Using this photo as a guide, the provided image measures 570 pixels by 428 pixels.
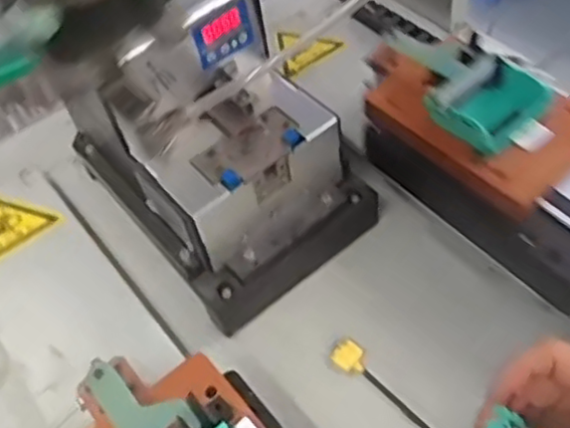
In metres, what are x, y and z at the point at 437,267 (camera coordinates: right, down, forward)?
(0.115, 0.040, 0.497)

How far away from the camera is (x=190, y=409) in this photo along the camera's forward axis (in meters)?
0.336

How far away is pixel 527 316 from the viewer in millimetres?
447

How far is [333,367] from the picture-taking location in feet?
1.500

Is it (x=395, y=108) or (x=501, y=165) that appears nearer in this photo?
(x=501, y=165)

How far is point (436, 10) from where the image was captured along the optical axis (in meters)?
0.667

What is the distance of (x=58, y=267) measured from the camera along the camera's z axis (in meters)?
0.512

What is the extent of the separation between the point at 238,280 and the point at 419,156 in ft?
0.511

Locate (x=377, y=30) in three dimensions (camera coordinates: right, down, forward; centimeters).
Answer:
(9.5, -18.8, 66.7)

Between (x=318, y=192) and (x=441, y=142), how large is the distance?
0.095m

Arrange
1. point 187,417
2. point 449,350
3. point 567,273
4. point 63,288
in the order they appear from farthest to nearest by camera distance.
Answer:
1. point 63,288
2. point 449,350
3. point 567,273
4. point 187,417

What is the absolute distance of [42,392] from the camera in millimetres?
460

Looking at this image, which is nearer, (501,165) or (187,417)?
(187,417)

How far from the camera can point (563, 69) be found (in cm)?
181.3

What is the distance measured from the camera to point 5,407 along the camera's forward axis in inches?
18.61

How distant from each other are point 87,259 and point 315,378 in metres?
0.195

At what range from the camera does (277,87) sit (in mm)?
477

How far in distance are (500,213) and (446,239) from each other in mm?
81

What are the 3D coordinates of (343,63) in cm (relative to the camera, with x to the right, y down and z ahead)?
(6.3, -16.2, 70.5)

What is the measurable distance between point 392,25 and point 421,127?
0.235 meters

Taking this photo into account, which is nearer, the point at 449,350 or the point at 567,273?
the point at 567,273

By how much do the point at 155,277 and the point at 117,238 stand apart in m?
0.055

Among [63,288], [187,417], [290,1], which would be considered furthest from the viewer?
[290,1]
